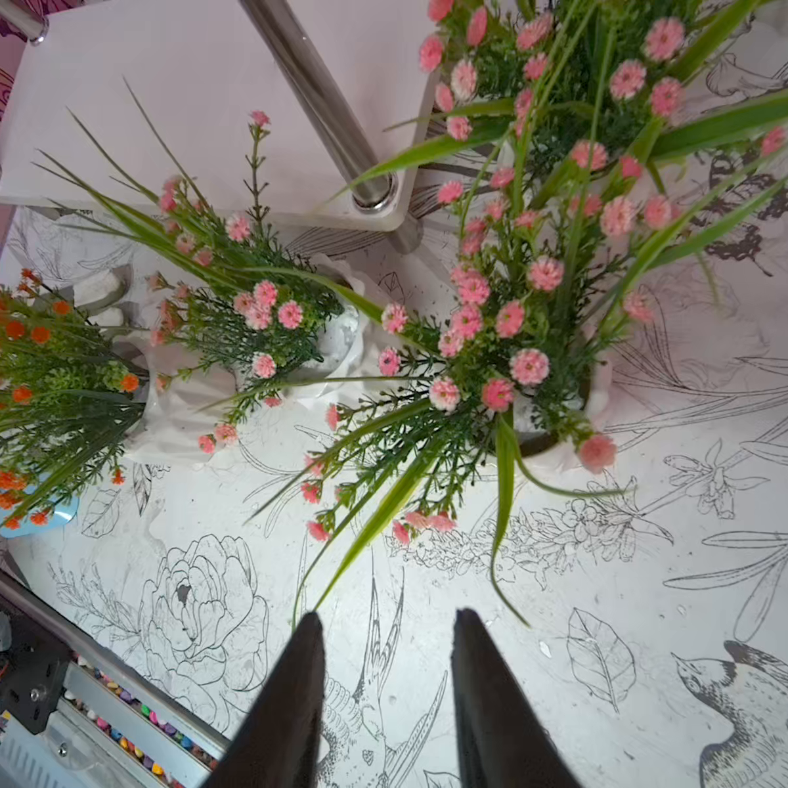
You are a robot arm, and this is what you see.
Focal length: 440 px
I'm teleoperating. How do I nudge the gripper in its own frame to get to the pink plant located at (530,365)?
0.044 m to the right, 0.032 m up, 0.063 m forward
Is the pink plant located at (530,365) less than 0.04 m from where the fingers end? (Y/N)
N
